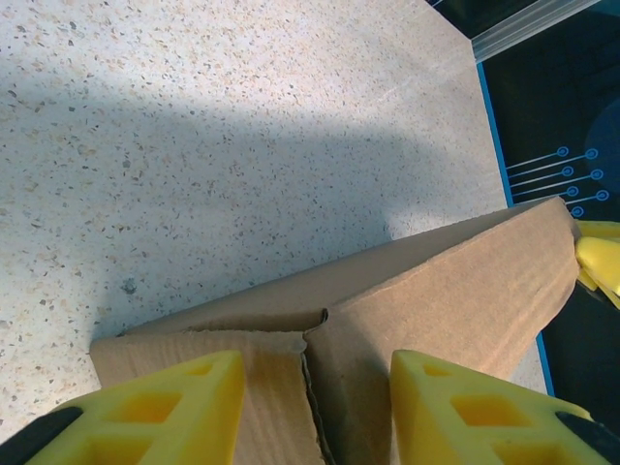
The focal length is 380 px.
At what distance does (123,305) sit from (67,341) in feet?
0.100

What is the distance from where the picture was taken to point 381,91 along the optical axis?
442mm

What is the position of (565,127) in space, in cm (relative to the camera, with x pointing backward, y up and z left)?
(-66.4, 18.6, -45.5)

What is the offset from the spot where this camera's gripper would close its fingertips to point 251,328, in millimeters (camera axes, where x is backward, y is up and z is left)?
(-7, 9, 17)

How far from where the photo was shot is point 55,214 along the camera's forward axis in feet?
0.624

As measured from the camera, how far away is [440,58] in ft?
1.949

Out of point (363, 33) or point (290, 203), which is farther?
point (363, 33)

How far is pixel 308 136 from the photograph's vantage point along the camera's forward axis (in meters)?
0.337

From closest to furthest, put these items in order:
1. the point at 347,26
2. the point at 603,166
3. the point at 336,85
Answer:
1. the point at 336,85
2. the point at 347,26
3. the point at 603,166

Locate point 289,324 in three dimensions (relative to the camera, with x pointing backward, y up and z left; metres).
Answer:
(-0.093, -0.023, 0.005)

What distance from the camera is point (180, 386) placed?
71 mm

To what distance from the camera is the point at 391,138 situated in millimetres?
437

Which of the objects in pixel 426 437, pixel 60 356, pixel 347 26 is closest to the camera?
pixel 426 437

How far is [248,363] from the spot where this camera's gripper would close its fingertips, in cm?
1.7

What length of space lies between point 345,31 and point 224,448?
434 millimetres

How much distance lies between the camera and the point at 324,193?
0.335 metres

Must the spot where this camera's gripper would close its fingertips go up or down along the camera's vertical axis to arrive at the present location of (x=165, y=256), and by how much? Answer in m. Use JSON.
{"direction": "up", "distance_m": 0.020}

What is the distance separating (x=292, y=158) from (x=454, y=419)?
27.6cm

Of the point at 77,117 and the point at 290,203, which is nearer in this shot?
the point at 77,117

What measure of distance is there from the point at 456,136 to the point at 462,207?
0.119 metres

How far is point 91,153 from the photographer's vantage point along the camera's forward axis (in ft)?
0.683

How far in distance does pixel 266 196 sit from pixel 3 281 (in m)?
0.168

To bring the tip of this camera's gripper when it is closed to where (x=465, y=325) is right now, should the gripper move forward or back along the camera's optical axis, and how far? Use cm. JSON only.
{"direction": "forward", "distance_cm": 4.2}

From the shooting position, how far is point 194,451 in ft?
0.199

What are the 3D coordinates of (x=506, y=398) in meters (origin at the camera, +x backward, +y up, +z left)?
(-0.067, -0.030, -0.035)

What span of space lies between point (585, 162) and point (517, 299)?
0.618 metres

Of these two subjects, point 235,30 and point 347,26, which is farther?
point 347,26
